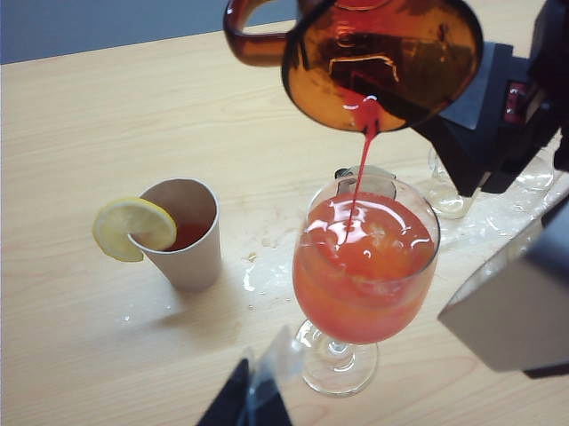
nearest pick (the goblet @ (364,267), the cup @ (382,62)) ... the cup
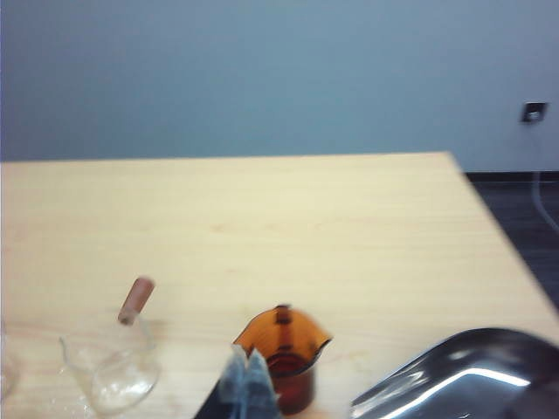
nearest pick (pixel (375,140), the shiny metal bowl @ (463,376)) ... the shiny metal bowl @ (463,376)
